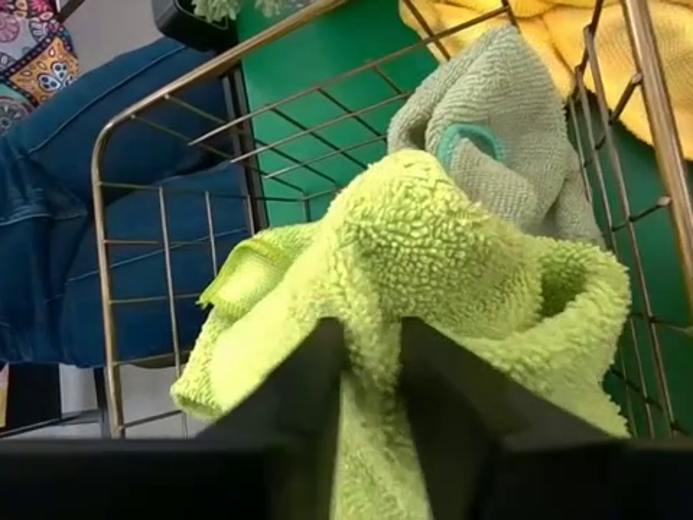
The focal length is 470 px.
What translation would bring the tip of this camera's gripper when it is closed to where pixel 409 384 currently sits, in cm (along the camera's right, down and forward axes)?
(0.6, 0.7, -1.3)

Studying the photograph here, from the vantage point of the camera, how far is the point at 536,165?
0.163m

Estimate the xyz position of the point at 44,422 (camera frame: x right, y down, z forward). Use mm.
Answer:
(-1033, 555, 1546)

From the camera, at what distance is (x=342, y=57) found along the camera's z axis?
28.7 centimetres

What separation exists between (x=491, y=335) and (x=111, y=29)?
7.257ft

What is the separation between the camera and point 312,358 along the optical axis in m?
0.078

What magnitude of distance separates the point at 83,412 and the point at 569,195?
1757 mm

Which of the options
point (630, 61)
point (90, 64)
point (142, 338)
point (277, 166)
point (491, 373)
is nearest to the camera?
point (491, 373)

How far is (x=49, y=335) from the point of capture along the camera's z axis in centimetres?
56.0

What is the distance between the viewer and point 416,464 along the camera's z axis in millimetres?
94

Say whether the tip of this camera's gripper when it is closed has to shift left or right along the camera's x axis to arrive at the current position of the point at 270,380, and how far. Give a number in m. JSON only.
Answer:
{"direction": "left", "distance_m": 0.018}

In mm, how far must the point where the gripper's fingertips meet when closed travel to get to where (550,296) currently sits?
45

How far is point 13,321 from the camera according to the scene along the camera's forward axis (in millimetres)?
537

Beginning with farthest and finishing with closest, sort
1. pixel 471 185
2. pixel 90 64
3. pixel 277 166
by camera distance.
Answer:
pixel 90 64 > pixel 277 166 > pixel 471 185

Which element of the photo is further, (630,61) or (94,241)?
(94,241)

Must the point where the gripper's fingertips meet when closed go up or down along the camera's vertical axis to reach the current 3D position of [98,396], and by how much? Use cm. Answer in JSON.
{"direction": "down", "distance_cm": 43.6}

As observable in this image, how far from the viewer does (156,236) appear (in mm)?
541

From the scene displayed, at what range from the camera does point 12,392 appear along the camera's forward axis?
150.6 cm

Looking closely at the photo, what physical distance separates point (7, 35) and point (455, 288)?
2.465 m

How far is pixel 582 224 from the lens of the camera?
17.5cm

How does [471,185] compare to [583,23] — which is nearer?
[471,185]

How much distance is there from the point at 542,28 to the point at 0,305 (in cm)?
60.7

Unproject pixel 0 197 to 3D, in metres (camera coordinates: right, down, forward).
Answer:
(-0.419, -0.076, 0.546)

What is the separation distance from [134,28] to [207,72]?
1934 millimetres

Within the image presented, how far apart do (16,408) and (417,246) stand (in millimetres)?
1859

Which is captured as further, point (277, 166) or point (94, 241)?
point (94, 241)

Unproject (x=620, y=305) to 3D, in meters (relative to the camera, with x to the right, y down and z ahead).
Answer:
(0.062, 0.010, 0.107)
